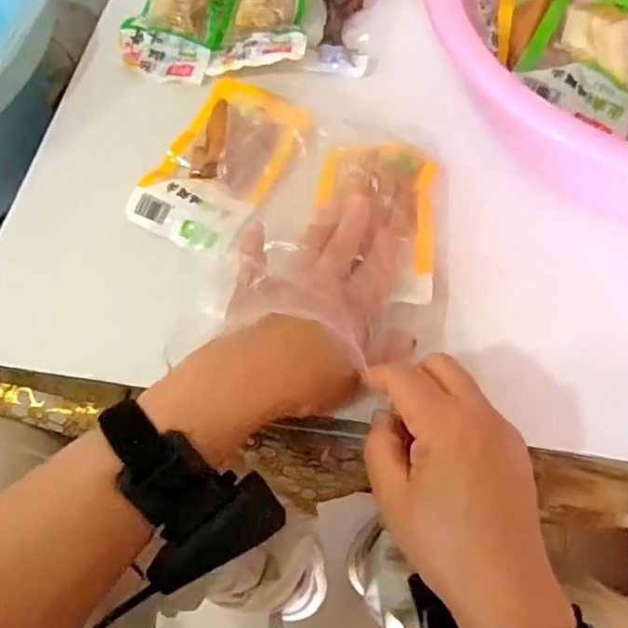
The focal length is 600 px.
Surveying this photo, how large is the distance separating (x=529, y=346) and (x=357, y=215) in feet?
0.442

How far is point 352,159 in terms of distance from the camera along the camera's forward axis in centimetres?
41.7

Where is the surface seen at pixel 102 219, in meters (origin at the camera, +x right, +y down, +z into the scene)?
(-0.147, -0.066, 0.415)

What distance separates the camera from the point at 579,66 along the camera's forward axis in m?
0.387

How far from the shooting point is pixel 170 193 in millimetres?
414

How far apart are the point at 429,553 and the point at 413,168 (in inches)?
10.06

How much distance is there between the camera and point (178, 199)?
41.3cm

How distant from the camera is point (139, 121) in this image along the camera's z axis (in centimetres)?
45.0

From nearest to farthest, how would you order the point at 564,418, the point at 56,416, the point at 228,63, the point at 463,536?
the point at 463,536
the point at 564,418
the point at 56,416
the point at 228,63

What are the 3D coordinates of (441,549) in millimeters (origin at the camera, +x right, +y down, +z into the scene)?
(55, 102, 265)

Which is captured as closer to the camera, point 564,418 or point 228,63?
point 564,418

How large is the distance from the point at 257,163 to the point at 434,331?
170 mm

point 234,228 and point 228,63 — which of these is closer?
point 234,228

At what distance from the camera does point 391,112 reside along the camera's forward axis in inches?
18.35

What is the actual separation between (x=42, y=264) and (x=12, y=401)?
9.3 cm

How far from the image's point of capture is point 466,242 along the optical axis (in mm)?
403

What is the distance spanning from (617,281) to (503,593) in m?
0.223

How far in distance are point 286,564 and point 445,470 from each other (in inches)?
16.06

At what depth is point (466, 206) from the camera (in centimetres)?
41.7

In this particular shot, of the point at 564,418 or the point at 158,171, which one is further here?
the point at 158,171

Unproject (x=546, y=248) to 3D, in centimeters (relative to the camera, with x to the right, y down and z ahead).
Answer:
(15.5, -4.4, 40.5)

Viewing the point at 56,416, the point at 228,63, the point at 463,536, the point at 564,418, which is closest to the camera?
the point at 463,536

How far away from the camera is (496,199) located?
422 mm
